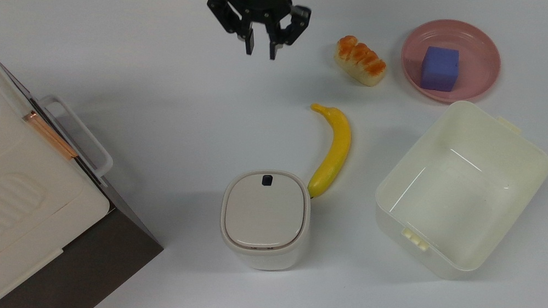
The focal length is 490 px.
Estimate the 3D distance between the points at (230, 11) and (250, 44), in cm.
6.1
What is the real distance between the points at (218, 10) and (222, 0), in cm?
1.5
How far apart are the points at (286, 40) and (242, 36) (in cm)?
6.4
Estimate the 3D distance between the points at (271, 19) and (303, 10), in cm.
4.4
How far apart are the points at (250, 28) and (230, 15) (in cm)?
3.5
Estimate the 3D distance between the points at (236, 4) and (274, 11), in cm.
4.9
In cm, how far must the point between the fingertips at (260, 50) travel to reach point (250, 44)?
1.8
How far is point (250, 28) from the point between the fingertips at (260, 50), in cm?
4.0
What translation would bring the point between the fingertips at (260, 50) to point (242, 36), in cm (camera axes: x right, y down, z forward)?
-1.9, -1.1, -4.1
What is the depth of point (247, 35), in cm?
68.9
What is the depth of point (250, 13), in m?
0.633
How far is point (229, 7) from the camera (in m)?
0.663
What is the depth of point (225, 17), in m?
0.656
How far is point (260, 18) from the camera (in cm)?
64.8
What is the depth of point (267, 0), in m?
0.585
